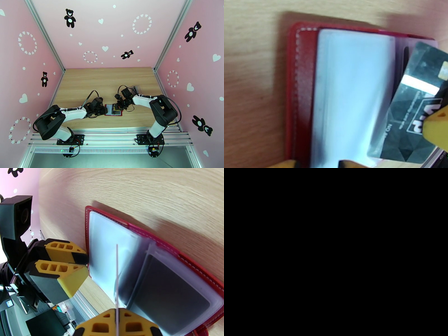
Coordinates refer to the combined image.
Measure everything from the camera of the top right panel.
> With depth held fixed, what translation aligns the gripper with the dark grey credit card @ x=422, y=103 (meters)?
Right 0.068 m, up 0.016 m
> Measured only along the gripper's pointing direction, how far away from the fingertips is the dark grey credit card @ x=422, y=103 (meters)?
0.030 m
